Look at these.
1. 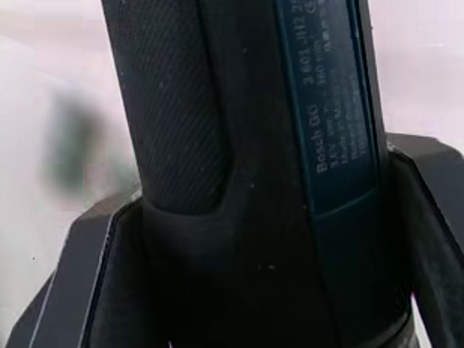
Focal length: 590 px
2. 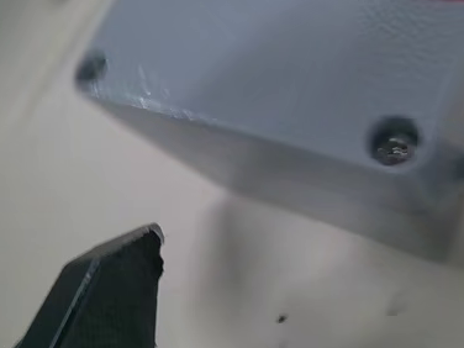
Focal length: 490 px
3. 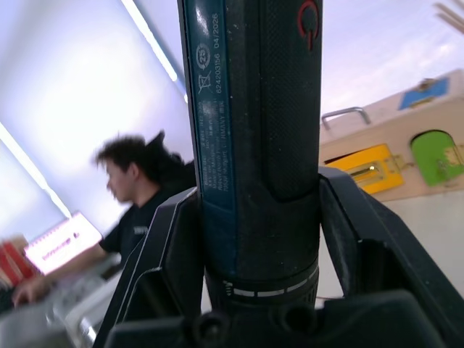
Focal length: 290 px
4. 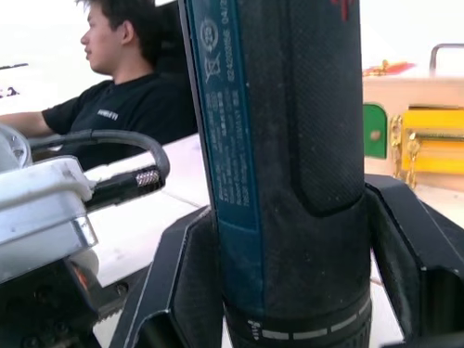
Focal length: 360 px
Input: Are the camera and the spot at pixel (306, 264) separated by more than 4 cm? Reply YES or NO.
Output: YES
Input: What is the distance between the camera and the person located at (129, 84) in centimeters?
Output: 99.5 cm
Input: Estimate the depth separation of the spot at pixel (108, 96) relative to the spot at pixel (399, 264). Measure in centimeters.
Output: 93.6 cm
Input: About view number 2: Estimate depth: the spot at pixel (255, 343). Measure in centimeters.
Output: 11.2 cm
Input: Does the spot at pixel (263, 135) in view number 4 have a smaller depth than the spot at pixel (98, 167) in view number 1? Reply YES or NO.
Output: YES
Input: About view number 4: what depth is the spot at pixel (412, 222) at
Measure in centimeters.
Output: 6.5 cm
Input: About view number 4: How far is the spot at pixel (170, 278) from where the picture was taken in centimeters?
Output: 6.7 cm
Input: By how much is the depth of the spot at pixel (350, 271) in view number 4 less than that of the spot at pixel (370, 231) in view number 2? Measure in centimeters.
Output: 3.4 cm
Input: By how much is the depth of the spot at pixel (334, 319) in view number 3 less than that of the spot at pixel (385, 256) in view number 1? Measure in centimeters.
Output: 2.3 cm
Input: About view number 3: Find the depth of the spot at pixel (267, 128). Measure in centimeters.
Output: 6.9 cm
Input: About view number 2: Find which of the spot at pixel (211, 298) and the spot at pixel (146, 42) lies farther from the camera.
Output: The spot at pixel (211, 298)
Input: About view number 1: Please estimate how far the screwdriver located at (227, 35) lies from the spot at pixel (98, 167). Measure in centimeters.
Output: 23.4 cm
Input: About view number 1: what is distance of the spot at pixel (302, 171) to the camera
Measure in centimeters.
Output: 7.1 cm
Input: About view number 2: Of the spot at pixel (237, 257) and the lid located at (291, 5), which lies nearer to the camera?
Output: The lid located at (291, 5)
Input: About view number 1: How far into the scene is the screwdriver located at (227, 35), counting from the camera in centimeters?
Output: 6.7 cm
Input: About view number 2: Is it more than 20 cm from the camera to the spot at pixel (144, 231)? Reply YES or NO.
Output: NO
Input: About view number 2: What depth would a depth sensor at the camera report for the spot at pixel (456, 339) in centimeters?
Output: 9.2 cm
